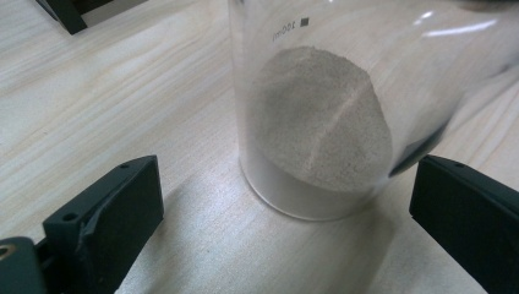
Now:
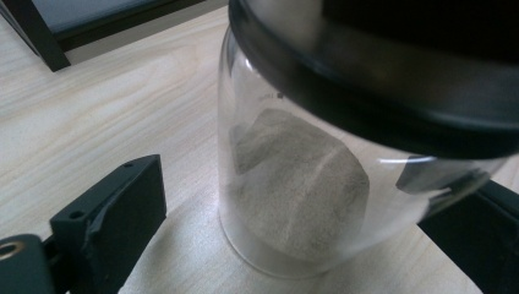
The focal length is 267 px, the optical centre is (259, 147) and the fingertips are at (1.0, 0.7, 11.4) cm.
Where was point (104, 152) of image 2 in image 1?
[125, 108]
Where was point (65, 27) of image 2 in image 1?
out of view
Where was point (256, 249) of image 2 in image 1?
[278, 186]
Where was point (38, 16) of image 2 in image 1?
out of view
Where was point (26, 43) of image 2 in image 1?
[44, 8]
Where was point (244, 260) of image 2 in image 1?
[267, 204]
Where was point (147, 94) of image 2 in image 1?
[163, 51]
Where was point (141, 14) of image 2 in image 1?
out of view
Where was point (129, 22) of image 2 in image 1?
out of view
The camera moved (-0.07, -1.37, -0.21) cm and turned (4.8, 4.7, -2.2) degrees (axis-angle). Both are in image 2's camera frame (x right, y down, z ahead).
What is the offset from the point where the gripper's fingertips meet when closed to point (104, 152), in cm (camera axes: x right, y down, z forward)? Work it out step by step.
Same point in image 1: (125, 108)
Lens distortion: small
With the camera's turn undone = (125, 108) rotated by (-4.8, -4.7, 2.2) degrees = (99, 124)
Shift in y = 124 - 152 = -28 px
Pixels from centre = 124 - 147 = -23 px
Depth = (focal length * move down - pixels from centre * move ahead) / shift = (267 * (-1.37) - (-23) * (-0.21)) / (-28) = (-365.79 - 4.83) / (-28) = -370.62 / (-28) = 13.2 cm
Right of the camera = (x - centre x) * depth / focal length = (104 - 259) * 13.2 / 267 = -7.7 cm
Down from the camera = (y - centre y) * depth / focal length = (152 - 147) * 13.2 / 267 = 0.2 cm
From the fingertips = (right, down, depth) - fingertips = (-7.7, 0.2, 13.2) - (1.0, 0.7, 11.4) = (-8.7, -0.5, 1.8) cm
Would the fingertips close on that exact spot? no
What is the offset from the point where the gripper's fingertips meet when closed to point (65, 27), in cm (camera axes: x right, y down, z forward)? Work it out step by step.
Same point in image 1: out of view, so can't triangulate
Estimated depth: about 14.1 cm
Right of the camera: about -10.4 cm
Down from the camera: about -6.4 cm
From the fingertips = (right, down, depth) - fingertips = (-10.4, -6.4, 14.1) - (1.0, 0.7, 11.4) = (-11.4, -7.1, 2.7) cm
Would the fingertips close on that exact spot? no
